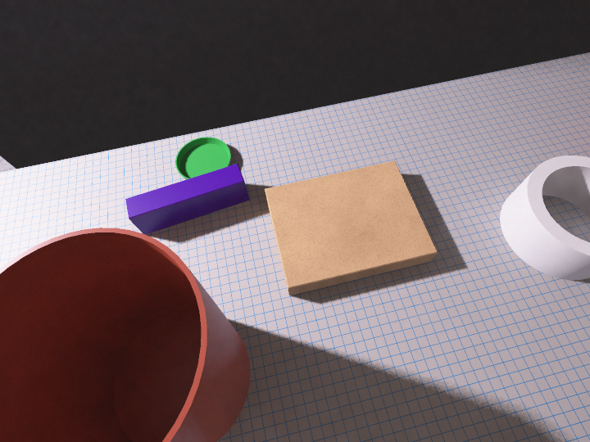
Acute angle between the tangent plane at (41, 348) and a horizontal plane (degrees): 88°
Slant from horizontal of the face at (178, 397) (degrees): 0°
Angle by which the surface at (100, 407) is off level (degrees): 88°
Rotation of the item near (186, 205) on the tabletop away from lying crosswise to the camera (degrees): 20°
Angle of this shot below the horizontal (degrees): 62°
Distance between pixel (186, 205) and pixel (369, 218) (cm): 17.0 cm
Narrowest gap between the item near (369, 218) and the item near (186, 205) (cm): 1.7 cm
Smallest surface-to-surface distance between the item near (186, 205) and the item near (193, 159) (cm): 1.0 cm
